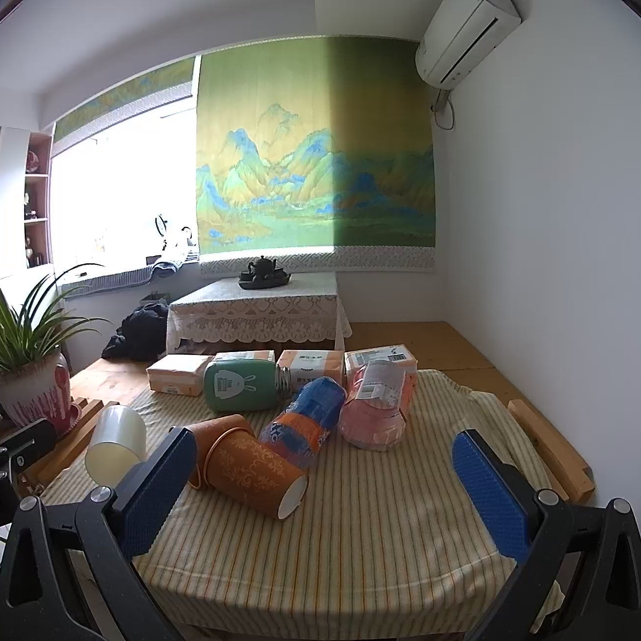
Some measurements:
I need the width of the green flask. About 7.5 cm.
What would the green flask measure tip to tip? It measures roughly 12.2 cm.
How far from the green flask seen at (241, 383) is the frosted white cup seen at (118, 446)? Around 19.2 cm.
